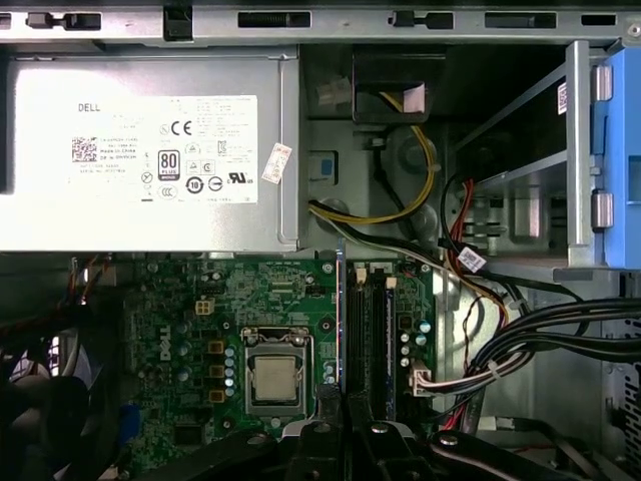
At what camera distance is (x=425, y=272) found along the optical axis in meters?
0.296

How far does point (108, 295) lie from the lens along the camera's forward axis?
0.863 feet

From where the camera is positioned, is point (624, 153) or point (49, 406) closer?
point (624, 153)

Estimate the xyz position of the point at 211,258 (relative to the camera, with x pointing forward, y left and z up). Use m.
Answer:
(0.300, 0.080, -0.010)

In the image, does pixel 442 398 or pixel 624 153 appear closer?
pixel 624 153

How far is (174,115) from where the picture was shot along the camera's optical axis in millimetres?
156

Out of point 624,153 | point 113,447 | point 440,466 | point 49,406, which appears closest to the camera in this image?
point 440,466

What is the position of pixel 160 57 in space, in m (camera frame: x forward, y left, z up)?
(0.155, 0.062, 0.074)

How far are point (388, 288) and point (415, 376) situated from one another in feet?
0.207

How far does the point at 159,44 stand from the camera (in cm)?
15.0

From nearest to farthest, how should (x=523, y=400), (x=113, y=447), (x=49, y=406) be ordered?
(x=49, y=406) < (x=113, y=447) < (x=523, y=400)

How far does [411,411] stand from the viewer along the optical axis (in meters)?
0.283

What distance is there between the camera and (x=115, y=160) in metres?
0.157

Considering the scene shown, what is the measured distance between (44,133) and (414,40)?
14.9 centimetres

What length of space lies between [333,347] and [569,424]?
19.8 centimetres

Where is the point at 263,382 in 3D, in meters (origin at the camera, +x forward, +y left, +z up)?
(0.292, 0.040, -0.101)

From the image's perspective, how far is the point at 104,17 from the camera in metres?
0.147

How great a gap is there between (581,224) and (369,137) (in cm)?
18.5

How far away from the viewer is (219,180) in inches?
6.16

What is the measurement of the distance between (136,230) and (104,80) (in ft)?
0.200

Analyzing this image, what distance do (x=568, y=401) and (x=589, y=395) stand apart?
0.058 feet

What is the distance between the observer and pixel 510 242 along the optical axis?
11.89 inches

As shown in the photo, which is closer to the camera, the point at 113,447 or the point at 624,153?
the point at 624,153
